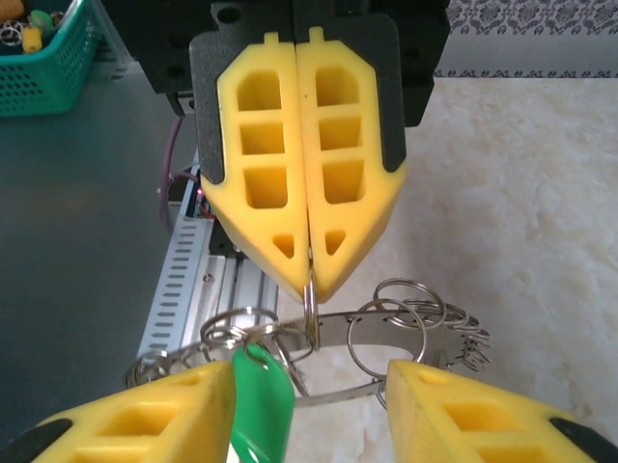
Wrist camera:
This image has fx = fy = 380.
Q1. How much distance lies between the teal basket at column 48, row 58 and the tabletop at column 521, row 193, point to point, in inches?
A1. 24.8 in.

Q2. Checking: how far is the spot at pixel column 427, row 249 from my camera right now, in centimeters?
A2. 42.4 cm.

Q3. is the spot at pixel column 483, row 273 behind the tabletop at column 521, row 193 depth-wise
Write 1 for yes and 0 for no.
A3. 0

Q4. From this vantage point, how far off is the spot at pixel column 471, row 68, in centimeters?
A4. 67.3 cm.

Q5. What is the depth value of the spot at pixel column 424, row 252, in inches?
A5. 16.6 in.

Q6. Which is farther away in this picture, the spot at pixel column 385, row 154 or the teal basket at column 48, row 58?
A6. The teal basket at column 48, row 58.

